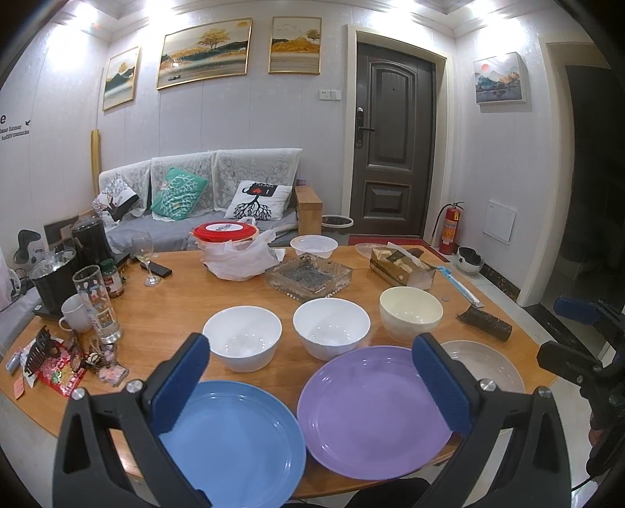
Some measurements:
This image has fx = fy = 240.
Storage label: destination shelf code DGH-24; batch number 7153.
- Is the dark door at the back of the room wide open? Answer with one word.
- No
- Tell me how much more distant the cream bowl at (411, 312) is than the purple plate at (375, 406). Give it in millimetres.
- 174 millimetres.
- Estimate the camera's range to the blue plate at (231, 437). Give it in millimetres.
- 222 millimetres.
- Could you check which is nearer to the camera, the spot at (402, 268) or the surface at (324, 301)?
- The surface at (324, 301).
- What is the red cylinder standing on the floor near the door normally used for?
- It is a fire extinguisher, used for putting out small fires.
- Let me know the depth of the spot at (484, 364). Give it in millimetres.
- 312 millimetres.
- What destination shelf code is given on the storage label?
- DGH-24
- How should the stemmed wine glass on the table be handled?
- Hold it gently by the stem and keep it upright, since it is thin and breaks easily.
